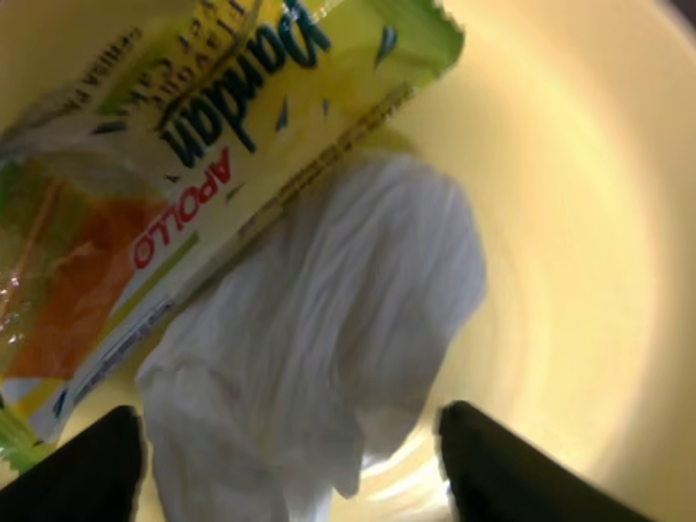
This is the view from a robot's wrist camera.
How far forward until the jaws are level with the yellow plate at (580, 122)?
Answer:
1.2 in
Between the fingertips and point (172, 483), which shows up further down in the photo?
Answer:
Point (172, 483)
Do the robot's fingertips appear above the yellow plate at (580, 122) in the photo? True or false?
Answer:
False
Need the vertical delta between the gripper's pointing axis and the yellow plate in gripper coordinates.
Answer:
2.2 in up
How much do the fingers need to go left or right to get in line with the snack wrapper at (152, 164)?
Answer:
1.0 in left
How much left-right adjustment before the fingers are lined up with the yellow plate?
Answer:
2.5 in right
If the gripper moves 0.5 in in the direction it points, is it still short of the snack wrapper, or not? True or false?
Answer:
True
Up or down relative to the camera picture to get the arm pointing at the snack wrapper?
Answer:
Up
